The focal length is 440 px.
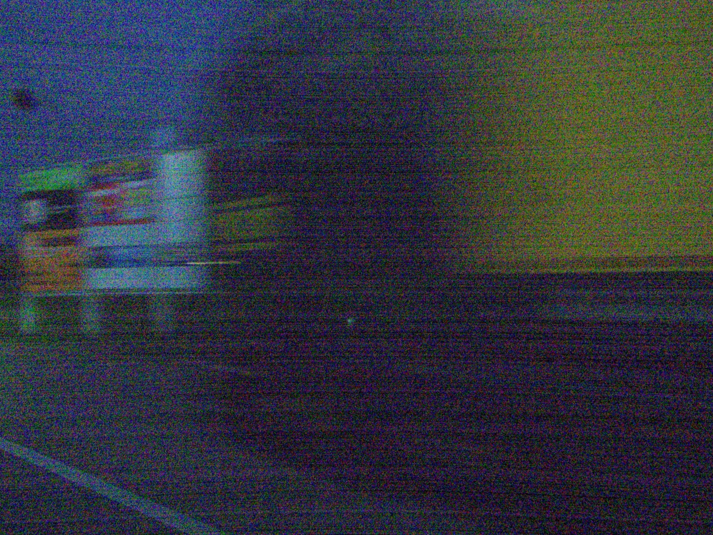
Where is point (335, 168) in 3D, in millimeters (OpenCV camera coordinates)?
(-144, -664, 3068)

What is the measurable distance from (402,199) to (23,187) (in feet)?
36.8

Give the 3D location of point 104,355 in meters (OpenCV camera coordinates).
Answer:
(-4.62, 1.55, 7.97)

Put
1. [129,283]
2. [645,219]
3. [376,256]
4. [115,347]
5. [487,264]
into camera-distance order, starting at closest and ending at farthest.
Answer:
1. [645,219]
2. [487,264]
3. [376,256]
4. [115,347]
5. [129,283]

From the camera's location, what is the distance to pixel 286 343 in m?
4.18

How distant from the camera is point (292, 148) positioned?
3.27 m

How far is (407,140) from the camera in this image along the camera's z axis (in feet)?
9.15

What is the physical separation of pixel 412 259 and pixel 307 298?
0.96 metres

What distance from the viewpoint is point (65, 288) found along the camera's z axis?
10.2 meters

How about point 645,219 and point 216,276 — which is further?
point 216,276

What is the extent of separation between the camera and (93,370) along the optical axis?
23.2ft

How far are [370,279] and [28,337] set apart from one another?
964 cm

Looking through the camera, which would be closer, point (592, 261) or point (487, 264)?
point (592, 261)

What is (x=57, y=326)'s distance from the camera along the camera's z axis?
1043 centimetres

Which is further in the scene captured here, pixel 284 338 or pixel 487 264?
pixel 284 338

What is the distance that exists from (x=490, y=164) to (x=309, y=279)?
1.48 meters

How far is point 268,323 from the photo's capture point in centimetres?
345

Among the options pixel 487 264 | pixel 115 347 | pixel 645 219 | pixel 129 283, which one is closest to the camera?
pixel 645 219

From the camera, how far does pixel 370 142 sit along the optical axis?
291 cm

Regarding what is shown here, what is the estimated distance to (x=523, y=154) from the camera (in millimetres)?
2391

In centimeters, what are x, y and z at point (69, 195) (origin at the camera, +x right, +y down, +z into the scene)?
(-662, -159, 1010)

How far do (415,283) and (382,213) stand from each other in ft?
1.64

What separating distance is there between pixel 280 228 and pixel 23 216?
1004 cm
